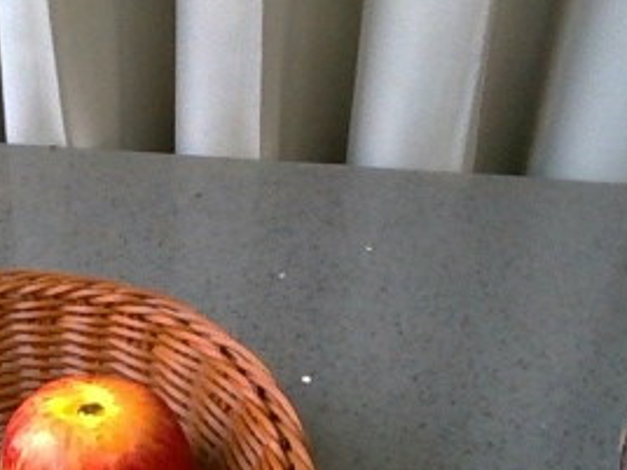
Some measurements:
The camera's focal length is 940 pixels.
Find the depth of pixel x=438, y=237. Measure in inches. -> approx. 24.3 in
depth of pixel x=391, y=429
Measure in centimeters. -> approx. 46.2 cm
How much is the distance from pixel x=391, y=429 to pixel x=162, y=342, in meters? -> approx. 0.130 m
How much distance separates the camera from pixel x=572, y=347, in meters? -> approx. 0.532 m
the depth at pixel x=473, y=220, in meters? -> approx. 0.638 m
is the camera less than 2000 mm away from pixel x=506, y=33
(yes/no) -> yes
